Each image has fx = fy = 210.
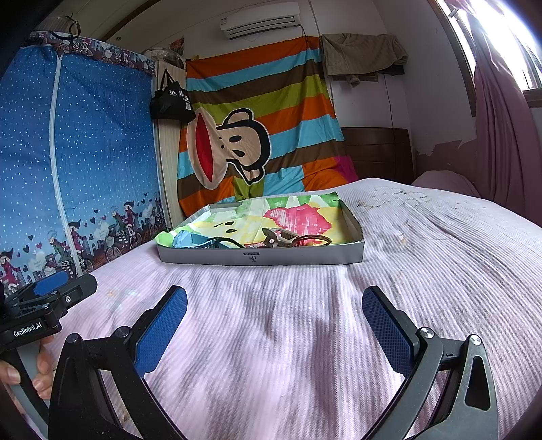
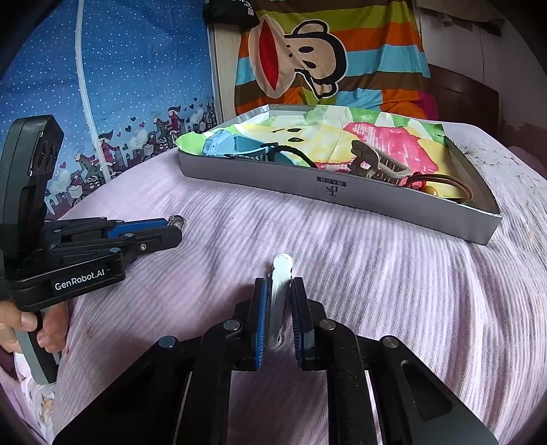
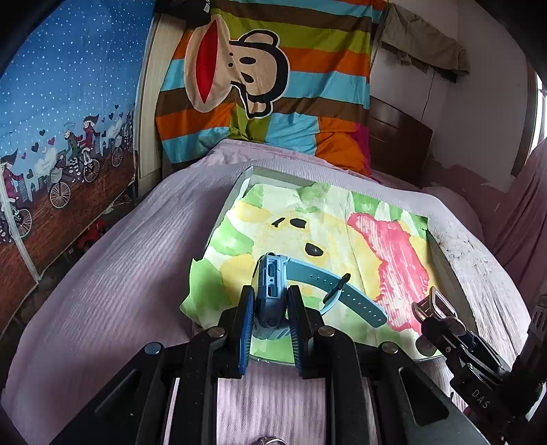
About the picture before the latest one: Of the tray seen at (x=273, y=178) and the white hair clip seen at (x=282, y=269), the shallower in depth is the white hair clip.
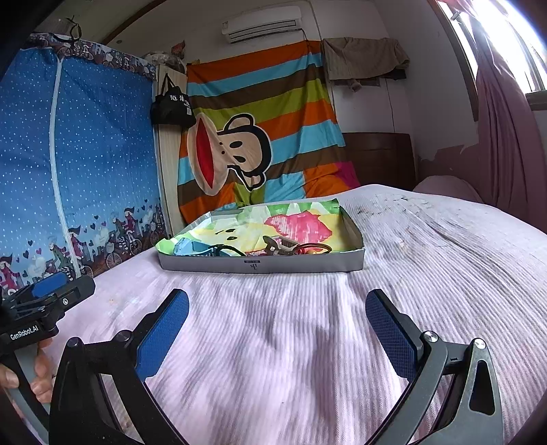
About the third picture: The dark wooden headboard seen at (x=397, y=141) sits 49.2 inches from the camera.
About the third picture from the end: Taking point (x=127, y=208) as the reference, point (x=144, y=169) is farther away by 1.9 inches.
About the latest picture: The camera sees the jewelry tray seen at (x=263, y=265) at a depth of 11.7 inches.
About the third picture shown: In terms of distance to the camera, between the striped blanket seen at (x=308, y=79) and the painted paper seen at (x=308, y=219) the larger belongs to the striped blanket.
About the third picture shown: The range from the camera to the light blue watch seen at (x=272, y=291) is 4.5 inches.
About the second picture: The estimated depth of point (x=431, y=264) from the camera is 4.2 inches.
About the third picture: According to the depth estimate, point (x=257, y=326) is 4.4 inches from the camera.
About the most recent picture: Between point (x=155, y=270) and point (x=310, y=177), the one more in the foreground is point (x=155, y=270).
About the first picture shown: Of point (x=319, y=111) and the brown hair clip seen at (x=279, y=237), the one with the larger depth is point (x=319, y=111).
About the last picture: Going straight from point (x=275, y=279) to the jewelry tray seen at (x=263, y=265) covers 1.2 inches.
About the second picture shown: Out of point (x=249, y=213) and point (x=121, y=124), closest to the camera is point (x=249, y=213).
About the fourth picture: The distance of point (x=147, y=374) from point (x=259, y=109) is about 71.2 inches.
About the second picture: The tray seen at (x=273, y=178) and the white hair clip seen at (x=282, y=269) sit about 3.4 inches from each other.
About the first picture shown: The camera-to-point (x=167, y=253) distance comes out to 12.6 inches.
